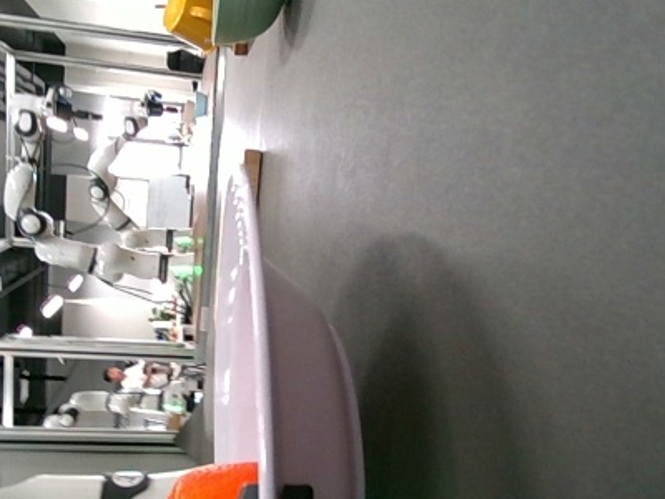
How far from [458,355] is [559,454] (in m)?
0.048

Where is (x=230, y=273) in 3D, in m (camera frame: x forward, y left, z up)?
(0.300, 0.048, -0.012)

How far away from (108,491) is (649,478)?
30.03 inches

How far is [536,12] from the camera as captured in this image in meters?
0.144

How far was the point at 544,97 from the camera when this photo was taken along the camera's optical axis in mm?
137

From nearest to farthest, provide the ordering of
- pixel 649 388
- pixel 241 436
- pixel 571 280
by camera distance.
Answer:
pixel 649 388 < pixel 571 280 < pixel 241 436

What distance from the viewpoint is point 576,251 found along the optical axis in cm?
12.1

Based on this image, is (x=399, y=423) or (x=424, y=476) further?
(x=399, y=423)

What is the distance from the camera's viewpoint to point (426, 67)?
0.205 m

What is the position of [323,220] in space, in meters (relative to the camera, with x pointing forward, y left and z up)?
(0.332, 0.005, 0.014)

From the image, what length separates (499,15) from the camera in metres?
0.161

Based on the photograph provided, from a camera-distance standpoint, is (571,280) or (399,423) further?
(399,423)

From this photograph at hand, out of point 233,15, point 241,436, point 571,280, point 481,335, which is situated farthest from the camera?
point 233,15

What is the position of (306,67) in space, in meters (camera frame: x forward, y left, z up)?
(0.421, 0.017, 0.115)

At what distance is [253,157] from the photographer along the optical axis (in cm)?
63.2

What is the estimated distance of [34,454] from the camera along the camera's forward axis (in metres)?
1.279

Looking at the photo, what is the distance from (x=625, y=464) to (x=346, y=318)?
173mm

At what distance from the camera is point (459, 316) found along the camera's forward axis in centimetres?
16.5

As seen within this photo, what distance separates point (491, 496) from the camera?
5.54 inches

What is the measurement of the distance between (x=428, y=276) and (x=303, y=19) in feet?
1.007

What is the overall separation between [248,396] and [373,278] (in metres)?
0.085

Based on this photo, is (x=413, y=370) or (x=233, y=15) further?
(x=233, y=15)

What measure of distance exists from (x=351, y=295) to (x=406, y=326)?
0.065m
